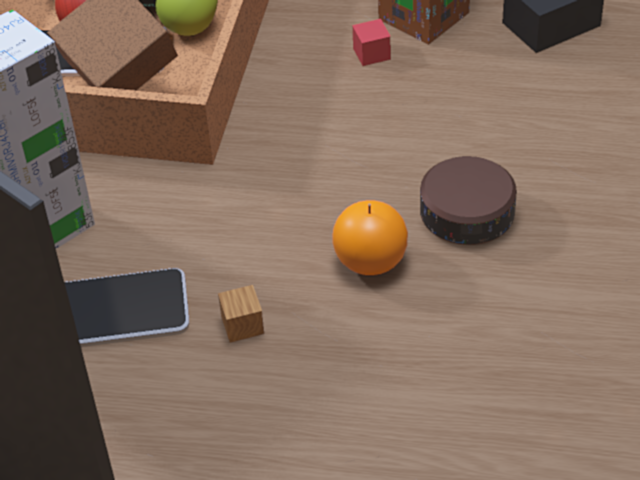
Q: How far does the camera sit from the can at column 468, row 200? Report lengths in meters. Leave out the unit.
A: 1.24
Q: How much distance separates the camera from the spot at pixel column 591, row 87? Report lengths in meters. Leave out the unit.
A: 1.39
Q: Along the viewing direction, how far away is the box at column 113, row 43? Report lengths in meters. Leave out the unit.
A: 1.31
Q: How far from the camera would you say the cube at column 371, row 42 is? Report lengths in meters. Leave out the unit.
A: 1.41
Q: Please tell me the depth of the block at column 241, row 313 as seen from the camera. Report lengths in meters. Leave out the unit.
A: 1.17
